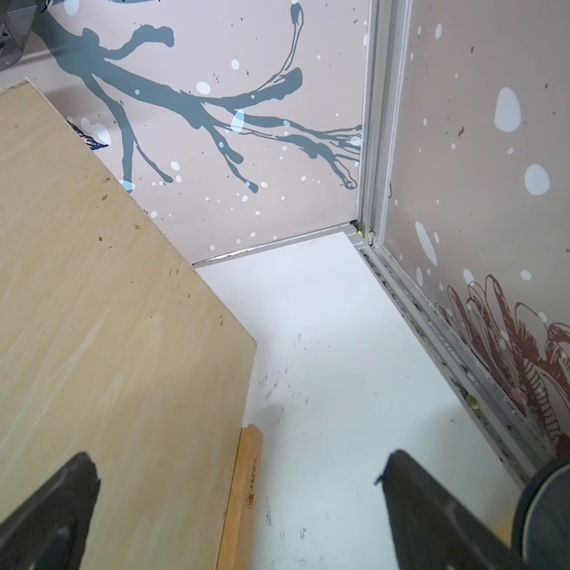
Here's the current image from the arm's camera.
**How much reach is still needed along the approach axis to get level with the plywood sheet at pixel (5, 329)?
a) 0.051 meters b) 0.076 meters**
b

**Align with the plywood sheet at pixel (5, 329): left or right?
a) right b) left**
b

